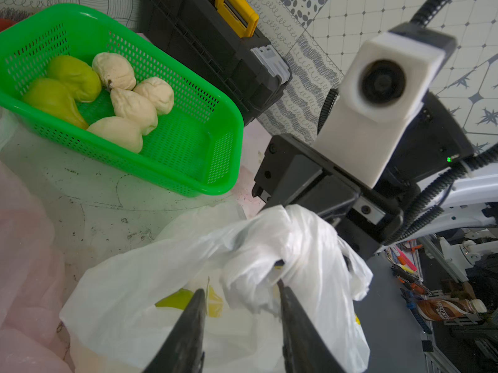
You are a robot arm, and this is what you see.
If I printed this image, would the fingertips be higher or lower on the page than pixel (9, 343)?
higher

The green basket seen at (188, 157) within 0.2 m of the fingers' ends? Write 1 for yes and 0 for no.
0

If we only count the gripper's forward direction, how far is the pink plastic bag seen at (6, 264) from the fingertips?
0.080 m

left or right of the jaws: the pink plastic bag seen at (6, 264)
left

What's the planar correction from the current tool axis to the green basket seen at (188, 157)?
left 0.124 m, down 0.082 m

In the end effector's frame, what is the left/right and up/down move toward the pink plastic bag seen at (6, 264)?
left 0.222 m, down 0.066 m

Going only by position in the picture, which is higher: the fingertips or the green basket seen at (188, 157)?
the green basket seen at (188, 157)

